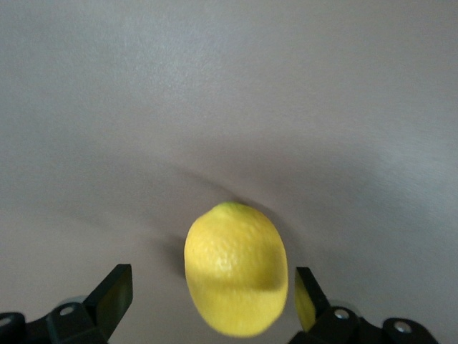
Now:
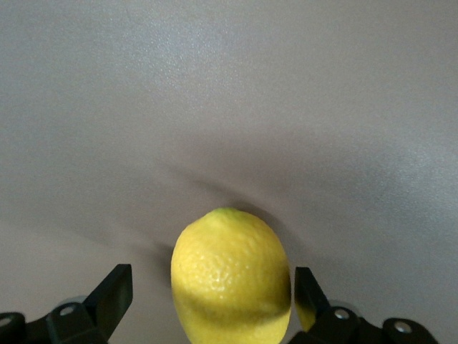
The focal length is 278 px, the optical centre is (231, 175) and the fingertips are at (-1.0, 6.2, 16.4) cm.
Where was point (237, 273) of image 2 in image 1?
[241, 255]
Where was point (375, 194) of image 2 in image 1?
[357, 187]
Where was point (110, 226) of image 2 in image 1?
[121, 220]
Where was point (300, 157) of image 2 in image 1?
[291, 157]
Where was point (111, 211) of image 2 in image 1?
[119, 207]
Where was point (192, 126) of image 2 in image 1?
[197, 133]
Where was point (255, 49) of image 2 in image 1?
[250, 67]
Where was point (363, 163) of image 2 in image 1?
[346, 161]
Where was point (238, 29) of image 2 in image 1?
[235, 50]
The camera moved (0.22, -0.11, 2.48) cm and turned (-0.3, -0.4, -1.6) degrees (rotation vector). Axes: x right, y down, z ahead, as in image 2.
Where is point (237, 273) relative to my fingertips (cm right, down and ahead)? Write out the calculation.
Match in image 1: (241, 255)
Lens distortion: small
With the camera's turn undone = (241, 255) rotated by (0.3, 0.4, 1.6) degrees = (241, 254)
Parallax in y = 254 − 273 = -19 px
Pixels from centre = 254 − 175 = 79 px
Depth = (focal length × move down − pixels from centre × move ahead) ÷ parallax = (278 × (-0.11) − 79 × 2.48) ÷ (-19) = (-30.58 − 195.92) ÷ (-19) = -226.5 ÷ (-19) = 11.9 cm
Right of the camera = (x − centre x) × depth ÷ focal length = (237 − 231) × 11.9 ÷ 278 = 0.3 cm
Down from the camera = (y − centre y) × depth ÷ focal length = (273 − 175) × 11.9 ÷ 278 = 4.2 cm
Offset = (right, down, depth) − fingertips = (0.3, 4.2, 11.9) − (-1.0, 6.2, 16.4) = (1.3, -2.0, -4.5) cm
Is that point where the fingertips would close? no
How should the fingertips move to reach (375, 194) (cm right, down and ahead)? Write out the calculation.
Match in image 1: (357, 187)
Lens distortion: small
With the camera's turn undone = (357, 187) rotated by (0.3, 0.4, 1.6) degrees = (359, 189)
Parallax in x = 359 − 375 = -16 px
Pixels from centre = 359 − 231 = 128 px
Depth = (focal length × move right − pixels from centre × move ahead) ÷ parallax = (278 × 0.22 − 128 × 2.48) ÷ (-16) = (61.16 − 317.44) ÷ (-16) = -256.28 ÷ (-16) = 16.0 cm
Right of the camera = (x − centre x) × depth ÷ focal length = (375 − 231) × 16.0 ÷ 278 = 8.3 cm
Down from the camera = (y − centre y) × depth ÷ focal length = (194 − 175) × 16.0 ÷ 278 = 1.1 cm
Offset = (right, down, depth) − fingertips = (8.3, 1.1, 16.0) − (-1.0, 6.2, 16.4) = (9.3, -5.1, -0.4) cm
Is that point where the fingertips would close? no
